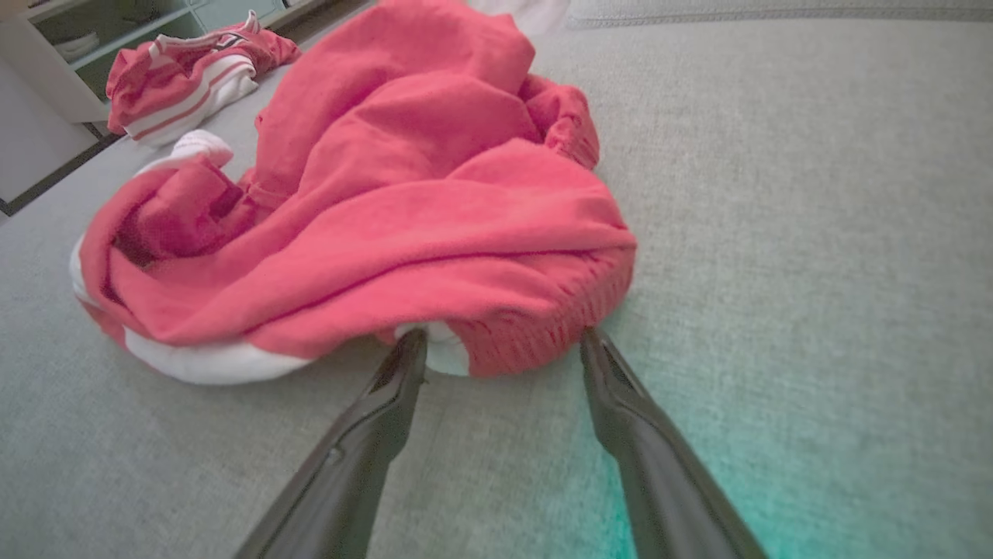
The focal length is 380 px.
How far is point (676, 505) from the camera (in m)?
0.061
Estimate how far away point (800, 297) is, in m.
0.106
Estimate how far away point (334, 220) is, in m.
0.112
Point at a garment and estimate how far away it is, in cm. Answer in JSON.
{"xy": [419, 212], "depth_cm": 10.8}
